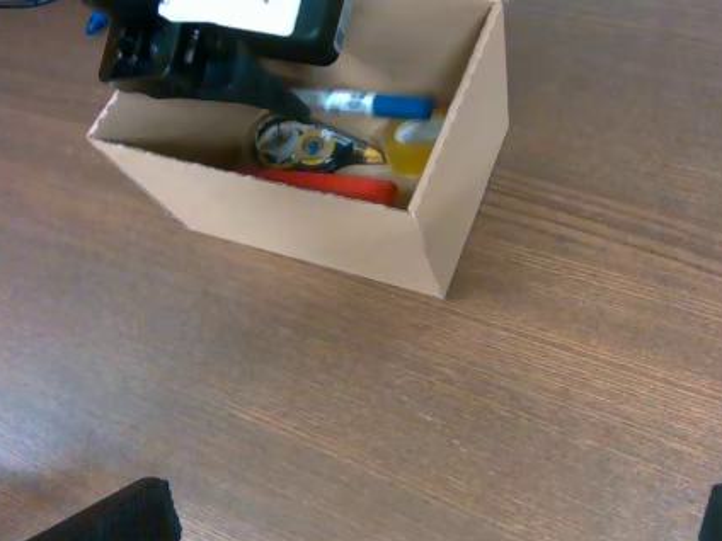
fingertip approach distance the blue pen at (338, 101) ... 12.8 inches
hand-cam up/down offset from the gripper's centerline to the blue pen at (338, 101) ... Up 1.6 inches
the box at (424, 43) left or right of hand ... Left
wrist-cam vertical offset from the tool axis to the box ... Up 3.0 inches
